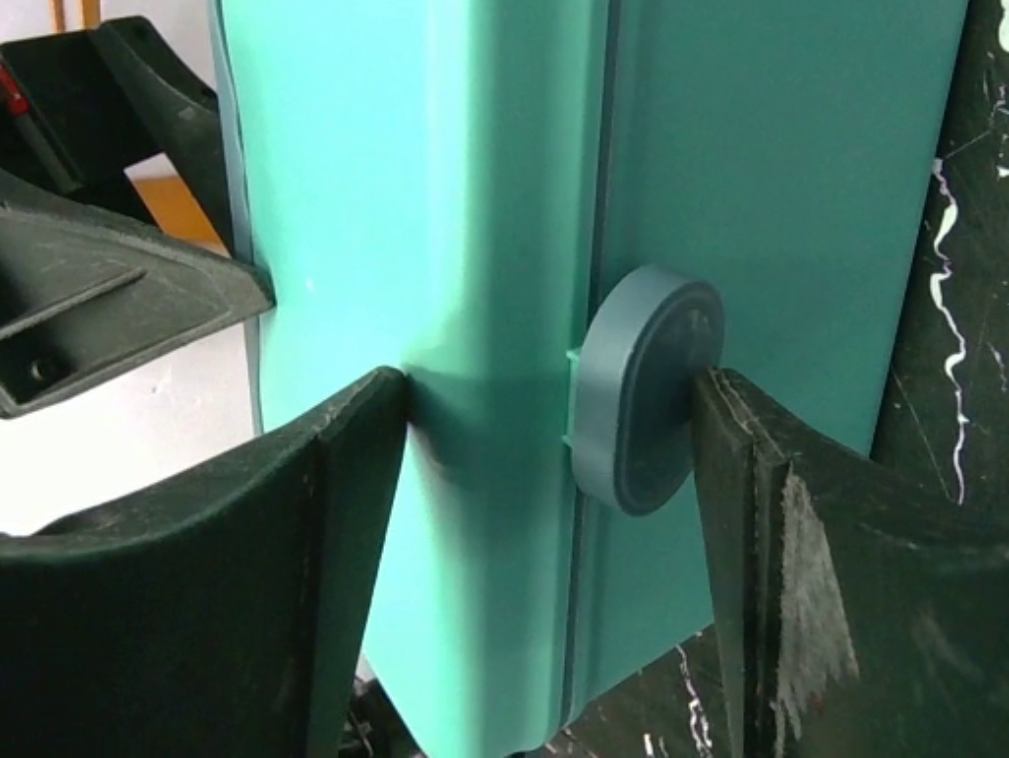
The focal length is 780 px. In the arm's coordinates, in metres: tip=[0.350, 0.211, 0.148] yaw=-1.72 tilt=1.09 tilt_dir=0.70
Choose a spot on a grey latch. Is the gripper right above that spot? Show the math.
Grey latch: at (657, 329)
Spot straight below the gripper: (740, 332)
Error right in the image ≈ 0.026 m (as if seen from straight overhead; perspective puts the point's pixel left of the landing spot)
Error up in the image ≈ 0.015 m
Image right, in the arm's axes = (cos(yaw), sin(yaw)) = (cos(-1.72), sin(-1.72)) = (-0.149, -0.989)
Image up, in the arm's axes = (-sin(yaw), cos(yaw)) = (0.989, -0.149)
Move = error right × image right + error up × image up = 0.026 × (-0.149, -0.989) + 0.015 × (0.989, -0.149) = (0.011, -0.028) m
New position = tip + move = (0.350, 0.211) + (0.011, -0.028) = (0.361, 0.183) m
Length of the move = √(0.011² + (-0.028)²) = 0.030 m
Lined up (within 0.02 m)? 0.030 ≥ 0.02, so no
